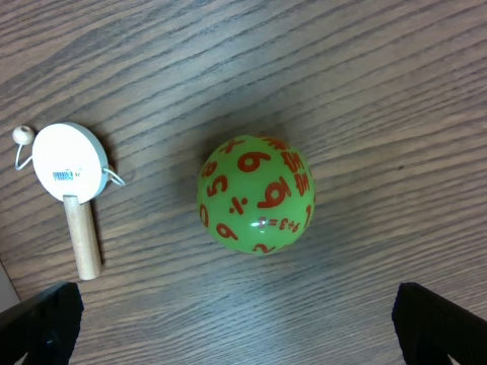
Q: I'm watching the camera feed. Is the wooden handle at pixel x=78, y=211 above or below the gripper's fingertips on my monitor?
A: The wooden handle at pixel x=78, y=211 appears above the gripper's fingertips in the image.
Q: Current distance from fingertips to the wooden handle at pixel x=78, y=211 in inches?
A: approx 5.8 inches
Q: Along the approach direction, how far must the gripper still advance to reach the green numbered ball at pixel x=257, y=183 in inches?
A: 2.6 inches along the approach axis.
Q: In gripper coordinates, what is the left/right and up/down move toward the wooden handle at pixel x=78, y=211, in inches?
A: Go 3.8 inches left and 1.3 inches down.
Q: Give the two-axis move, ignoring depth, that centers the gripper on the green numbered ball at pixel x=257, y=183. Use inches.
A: 0.4 inches right and 0.3 inches up, roughly.
